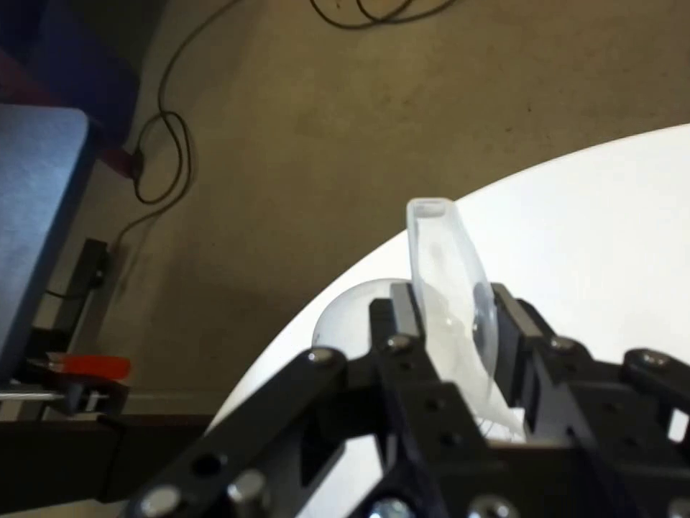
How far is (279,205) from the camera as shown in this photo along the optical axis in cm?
136.4

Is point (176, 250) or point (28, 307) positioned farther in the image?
point (176, 250)

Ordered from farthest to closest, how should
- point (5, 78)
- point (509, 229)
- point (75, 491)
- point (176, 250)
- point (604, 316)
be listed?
1. point (176, 250)
2. point (5, 78)
3. point (75, 491)
4. point (509, 229)
5. point (604, 316)

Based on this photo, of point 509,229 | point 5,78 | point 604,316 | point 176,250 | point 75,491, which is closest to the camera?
point 604,316

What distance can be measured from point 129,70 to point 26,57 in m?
0.343

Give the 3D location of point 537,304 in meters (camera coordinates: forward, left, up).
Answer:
(0.359, -0.131, -0.031)

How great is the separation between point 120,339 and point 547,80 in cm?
126.2

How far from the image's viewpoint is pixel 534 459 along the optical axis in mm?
93

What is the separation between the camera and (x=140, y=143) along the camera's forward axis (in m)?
1.613

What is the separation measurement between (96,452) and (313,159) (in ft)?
3.234

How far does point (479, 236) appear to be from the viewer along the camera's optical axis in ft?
1.269

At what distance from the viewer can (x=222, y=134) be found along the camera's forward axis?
4.916 feet

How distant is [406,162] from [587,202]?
2.982 ft

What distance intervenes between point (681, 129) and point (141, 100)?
1.616 m

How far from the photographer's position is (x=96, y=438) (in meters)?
0.487

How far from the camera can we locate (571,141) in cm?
111.4

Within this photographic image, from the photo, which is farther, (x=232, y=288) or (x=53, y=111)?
(x=232, y=288)

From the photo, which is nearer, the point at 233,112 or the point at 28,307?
the point at 28,307

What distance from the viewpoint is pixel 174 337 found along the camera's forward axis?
4.543ft

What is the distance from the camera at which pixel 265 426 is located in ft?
0.318

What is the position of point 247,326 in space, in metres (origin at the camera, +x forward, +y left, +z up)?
(1.308, 0.241, -0.168)

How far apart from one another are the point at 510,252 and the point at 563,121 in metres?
0.884

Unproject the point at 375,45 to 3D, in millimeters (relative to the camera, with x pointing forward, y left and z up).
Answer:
(1376, -80, 556)
